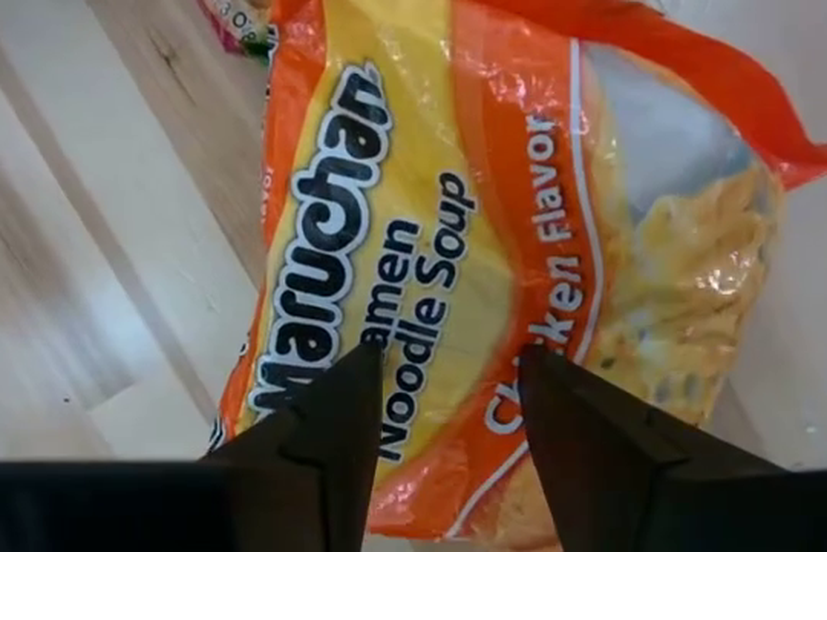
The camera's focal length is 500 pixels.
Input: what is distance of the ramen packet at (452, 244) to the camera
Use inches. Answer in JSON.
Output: {"result_in": 3.8}
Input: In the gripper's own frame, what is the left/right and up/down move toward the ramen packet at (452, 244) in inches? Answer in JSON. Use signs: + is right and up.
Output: {"right_in": -0.1, "up_in": 1.1}
